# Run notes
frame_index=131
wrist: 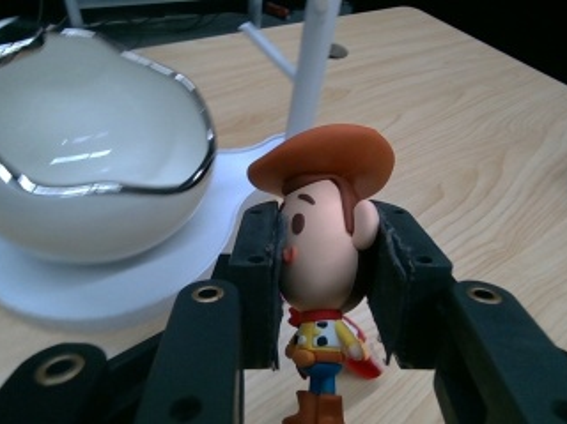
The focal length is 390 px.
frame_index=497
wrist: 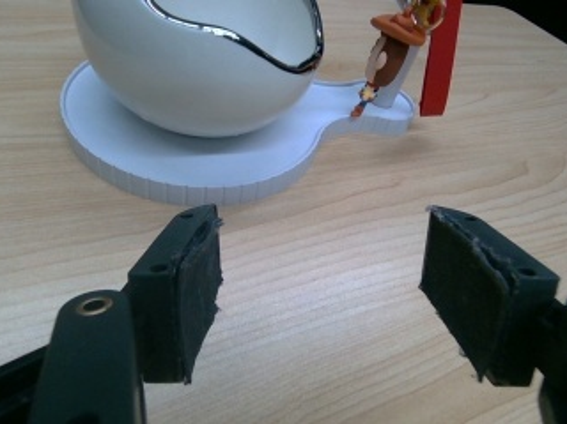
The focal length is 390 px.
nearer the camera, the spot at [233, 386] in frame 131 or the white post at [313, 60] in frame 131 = spot at [233, 386] in frame 131
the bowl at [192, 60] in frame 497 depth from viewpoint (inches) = 6.6
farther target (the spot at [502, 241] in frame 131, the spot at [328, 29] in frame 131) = spot at [502, 241] in frame 131
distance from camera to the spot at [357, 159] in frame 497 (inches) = 10.8
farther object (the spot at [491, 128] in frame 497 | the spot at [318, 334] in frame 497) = spot at [491, 128] in frame 497
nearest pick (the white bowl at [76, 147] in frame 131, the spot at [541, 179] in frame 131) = white bowl at [76, 147] in frame 131
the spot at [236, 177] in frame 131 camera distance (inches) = 11.7
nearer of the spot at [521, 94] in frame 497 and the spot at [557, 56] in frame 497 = spot at [521, 94] in frame 497
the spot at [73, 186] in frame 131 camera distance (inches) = 6.6
